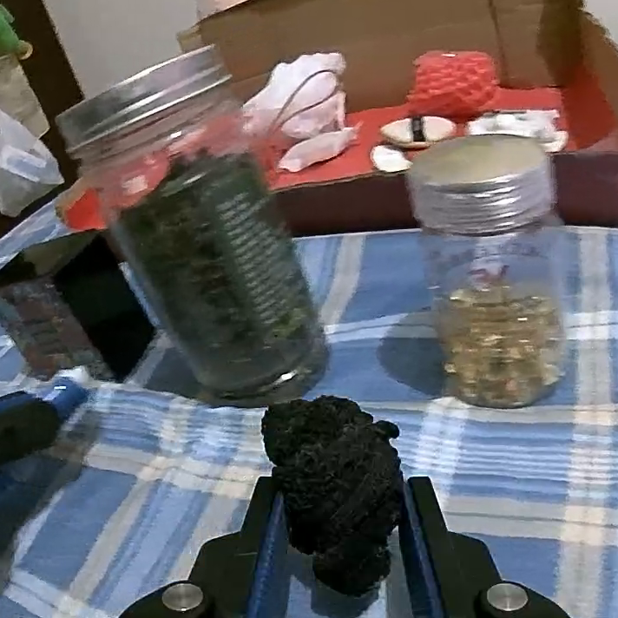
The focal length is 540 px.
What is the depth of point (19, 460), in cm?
16.9
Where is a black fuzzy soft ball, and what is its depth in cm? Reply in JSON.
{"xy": [338, 490], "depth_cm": 10.4}
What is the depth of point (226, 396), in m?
0.200
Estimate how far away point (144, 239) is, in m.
0.159
